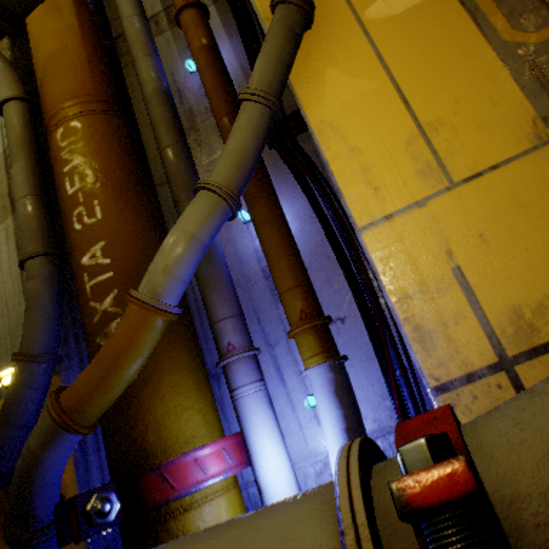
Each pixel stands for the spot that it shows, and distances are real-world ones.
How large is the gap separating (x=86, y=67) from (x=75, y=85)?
0.22 m

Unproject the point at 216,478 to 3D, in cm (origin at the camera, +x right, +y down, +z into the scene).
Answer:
(-33, 117, 288)

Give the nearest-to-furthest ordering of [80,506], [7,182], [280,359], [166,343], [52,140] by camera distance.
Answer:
[80,506] < [166,343] < [280,359] < [52,140] < [7,182]

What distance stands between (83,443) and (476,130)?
11.4 ft

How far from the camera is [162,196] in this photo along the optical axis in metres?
4.09

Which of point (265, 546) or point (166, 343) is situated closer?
point (265, 546)

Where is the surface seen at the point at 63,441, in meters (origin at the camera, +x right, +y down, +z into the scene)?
(-1.14, 0.89, 2.69)

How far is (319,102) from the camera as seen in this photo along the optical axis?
10.5ft

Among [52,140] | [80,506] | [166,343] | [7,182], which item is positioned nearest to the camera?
[80,506]

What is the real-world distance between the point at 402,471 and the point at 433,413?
16.0 inches

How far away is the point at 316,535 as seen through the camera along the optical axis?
64.8 inches

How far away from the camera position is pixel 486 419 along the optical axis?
168 centimetres

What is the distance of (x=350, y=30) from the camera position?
3219 millimetres

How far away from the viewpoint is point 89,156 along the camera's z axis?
354 cm

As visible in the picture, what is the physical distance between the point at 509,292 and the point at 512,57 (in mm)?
1543

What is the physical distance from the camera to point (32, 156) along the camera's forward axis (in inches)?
150

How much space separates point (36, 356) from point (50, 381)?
239 millimetres

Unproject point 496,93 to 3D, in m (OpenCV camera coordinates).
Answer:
(1.45, -1.18, 2.78)

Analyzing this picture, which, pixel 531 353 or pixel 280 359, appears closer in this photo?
pixel 531 353

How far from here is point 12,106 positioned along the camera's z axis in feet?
12.9

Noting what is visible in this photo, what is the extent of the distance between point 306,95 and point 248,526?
8.84 feet

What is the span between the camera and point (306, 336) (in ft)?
9.86

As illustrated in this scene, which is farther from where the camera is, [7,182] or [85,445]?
[7,182]
